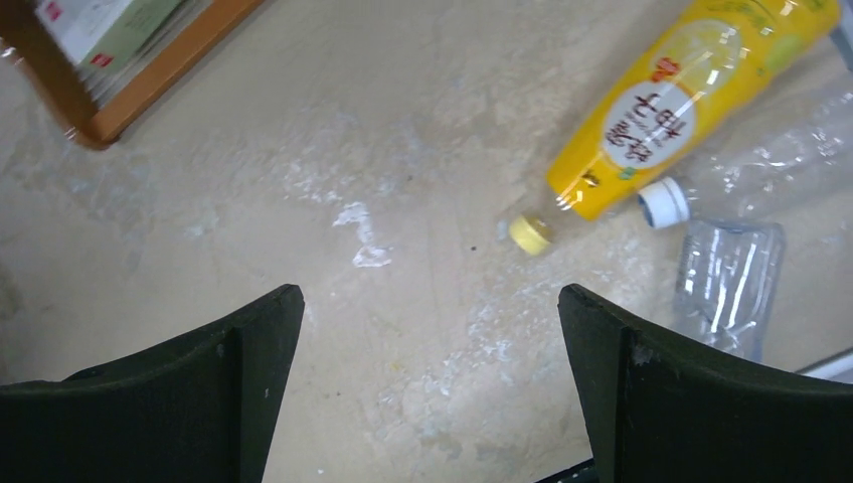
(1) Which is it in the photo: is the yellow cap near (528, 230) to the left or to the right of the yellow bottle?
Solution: left
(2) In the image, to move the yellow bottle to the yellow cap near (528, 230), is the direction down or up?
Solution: down
